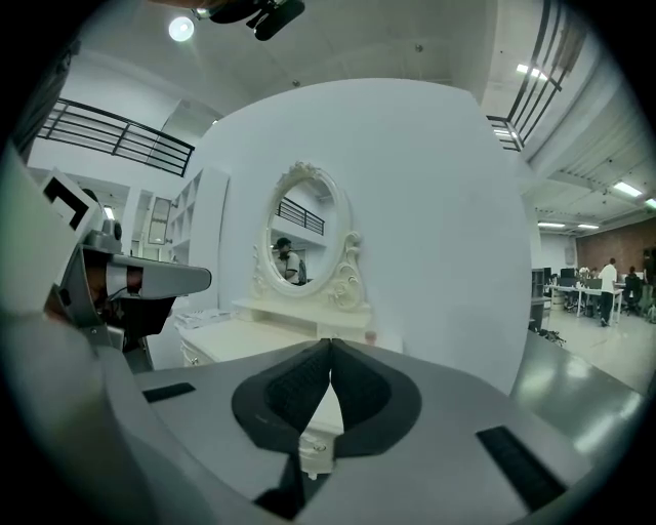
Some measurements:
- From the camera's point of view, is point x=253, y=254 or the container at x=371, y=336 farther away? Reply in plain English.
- In this photo, of the container at x=371, y=336 and point x=253, y=254, the more distant one is point x=253, y=254.
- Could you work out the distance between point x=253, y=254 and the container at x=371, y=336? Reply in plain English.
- As the crow flies, point x=253, y=254 to the container at x=371, y=336 is 79.2 cm.
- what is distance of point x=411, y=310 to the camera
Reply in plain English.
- In camera coordinates, point x=411, y=310 has a depth of 53.7 cm.
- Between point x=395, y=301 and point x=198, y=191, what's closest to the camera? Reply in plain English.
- Looking at point x=395, y=301 and point x=198, y=191, the camera sits closer to point x=395, y=301.
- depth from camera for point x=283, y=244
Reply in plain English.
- In camera coordinates, point x=283, y=244 has a depth of 84.9 cm.
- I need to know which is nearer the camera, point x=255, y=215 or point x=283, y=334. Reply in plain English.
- Out of point x=255, y=215 and point x=283, y=334, closest to the camera is point x=283, y=334.
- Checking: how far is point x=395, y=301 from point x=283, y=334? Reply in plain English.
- From point x=395, y=301 to point x=283, y=334 it is 46.8 cm.
